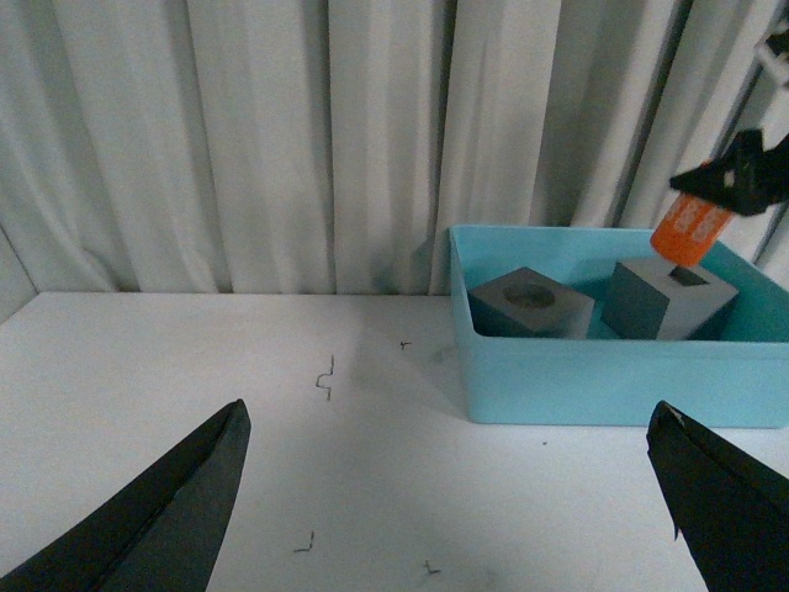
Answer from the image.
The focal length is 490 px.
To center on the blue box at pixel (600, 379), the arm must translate right.
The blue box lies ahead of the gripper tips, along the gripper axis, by 0.252 m.
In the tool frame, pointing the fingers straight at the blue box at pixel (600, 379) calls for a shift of 0.168 m right and 0.196 m down.
